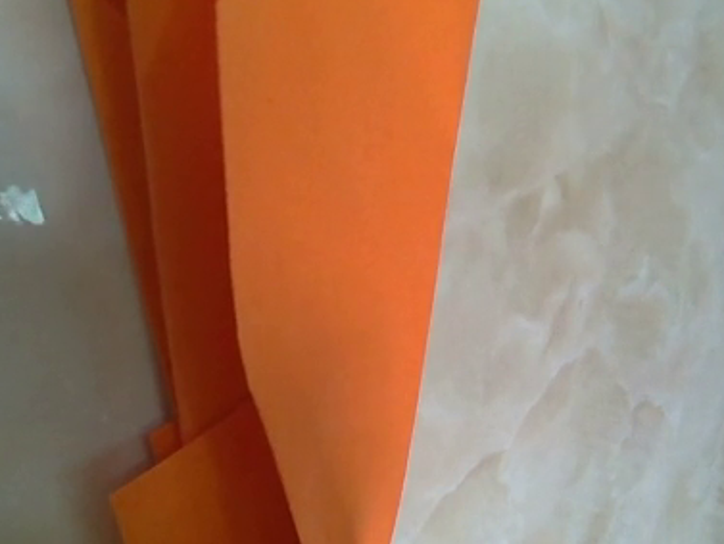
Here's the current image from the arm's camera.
Query: quick q: pixel x=588, y=81 farther from cam than pixel x=373, y=185? Format: JSON
Result: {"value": true}
Query: quick q: pixel x=287, y=533 farther from cam than pixel x=684, y=183? Format: JSON
Result: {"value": false}
Query: Pixel x=373, y=185 from pixel x=312, y=366, distance (millimeters)? Format: JSON
Result: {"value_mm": 18}
Query: What distance separates pixel x=12, y=104 from the camera (millimeters)? Format: JSON
Result: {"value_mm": 57}
Query: How far away from the viewer does pixel x=189, y=329 sit (millimeters)? Format: JSON
Result: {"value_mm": 67}
Query: From this vantage point, how far off is pixel x=312, y=366 (millimeters)? Format: JSON
Result: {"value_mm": 69}
Query: From pixel x=287, y=533, how far is pixel x=588, y=81 (millimeters)? Format: JSON
Result: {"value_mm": 84}
Query: Length of the straight line joining pixel x=189, y=329 and pixel x=684, y=183 (millimeters)? Format: JSON
Result: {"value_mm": 123}
